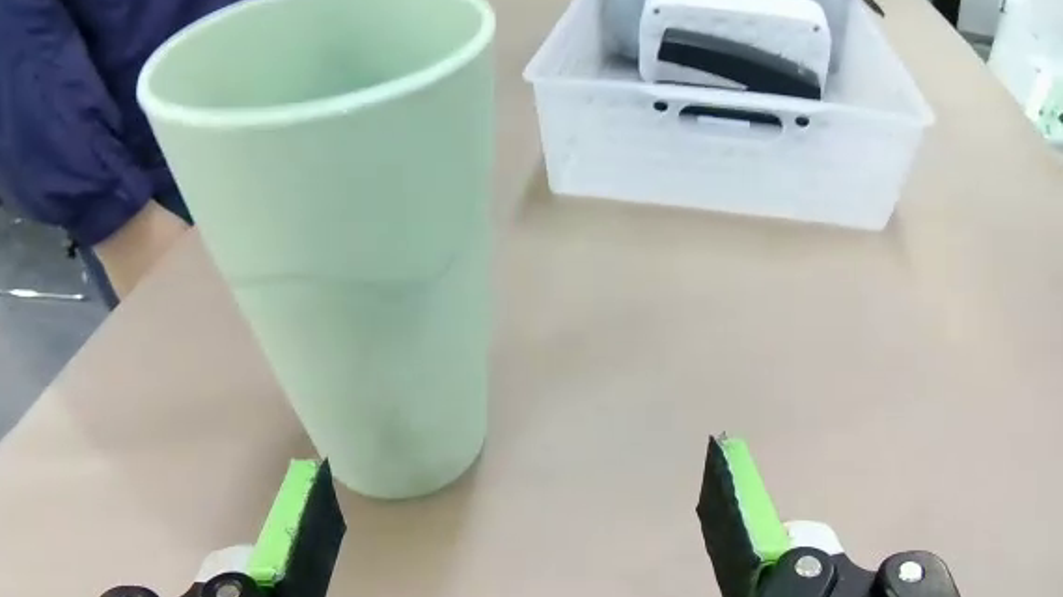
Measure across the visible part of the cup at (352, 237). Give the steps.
Physical size ≈ 7.2 cm
Edges: (202, 237), (489, 237)
Size in pixels = 489 - 202 = 287 px
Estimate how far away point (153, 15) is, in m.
0.403
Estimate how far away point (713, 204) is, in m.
0.333
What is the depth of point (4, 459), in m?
0.253
